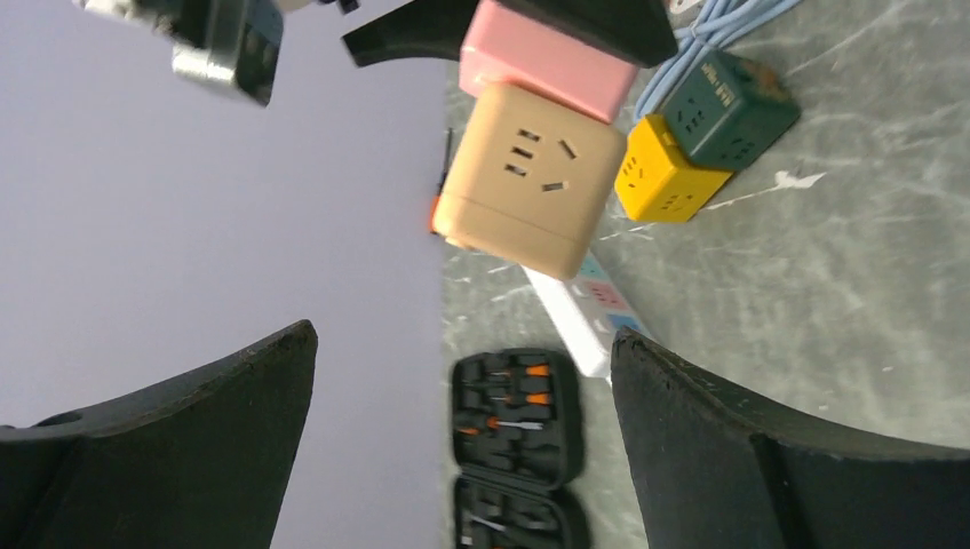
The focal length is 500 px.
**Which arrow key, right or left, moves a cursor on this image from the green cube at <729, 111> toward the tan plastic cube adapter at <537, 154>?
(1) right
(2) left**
2

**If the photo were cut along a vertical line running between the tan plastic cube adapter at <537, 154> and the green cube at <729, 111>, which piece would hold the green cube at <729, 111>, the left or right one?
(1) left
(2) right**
2

